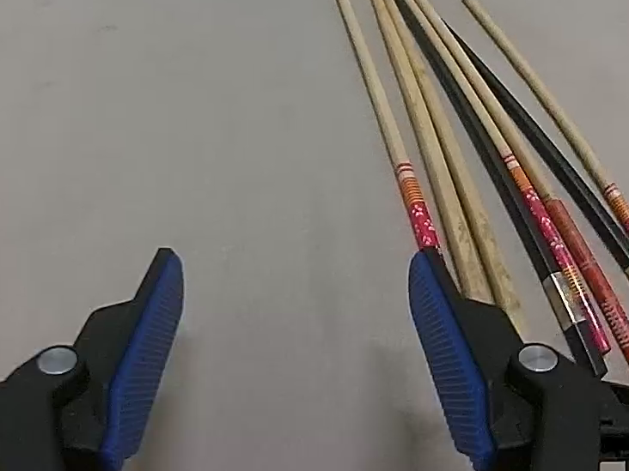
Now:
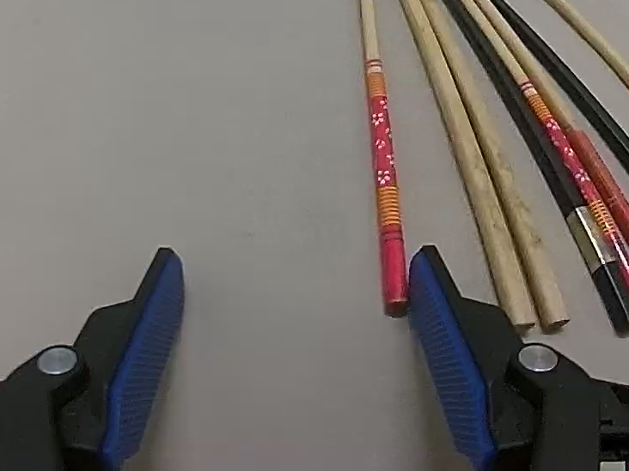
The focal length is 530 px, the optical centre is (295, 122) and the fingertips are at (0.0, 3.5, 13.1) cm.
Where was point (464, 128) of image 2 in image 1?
[451, 200]
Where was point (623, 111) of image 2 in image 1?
[599, 179]
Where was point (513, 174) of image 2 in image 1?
[496, 244]
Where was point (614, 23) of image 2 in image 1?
[595, 91]
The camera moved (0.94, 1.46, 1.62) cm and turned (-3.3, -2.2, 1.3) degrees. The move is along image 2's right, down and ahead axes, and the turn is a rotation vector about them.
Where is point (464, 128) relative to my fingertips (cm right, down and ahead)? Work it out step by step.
In image 1: (451, 200)
Lens distortion: too large to triangulate
Depth ≈ 16.6 cm
Right of the camera ≈ 5.5 cm
Down from the camera ≈ 0.2 cm
Offset = (right, down, depth) - fingertips = (5.5, 0.2, 16.6) - (0.0, 3.5, 13.1) = (5.5, -3.3, 3.5) cm
Would closing now pinch that exact spot? no
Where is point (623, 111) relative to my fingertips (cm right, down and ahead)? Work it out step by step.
In image 1: (599, 179)
Lens distortion: too large to triangulate
Depth ≈ 18.6 cm
Right of the camera ≈ 13.3 cm
Down from the camera ≈ -0.4 cm
Offset = (right, down, depth) - fingertips = (13.3, -0.4, 18.6) - (0.0, 3.5, 13.1) = (13.3, -3.9, 5.5) cm
Would closing now pinch that exact spot? no
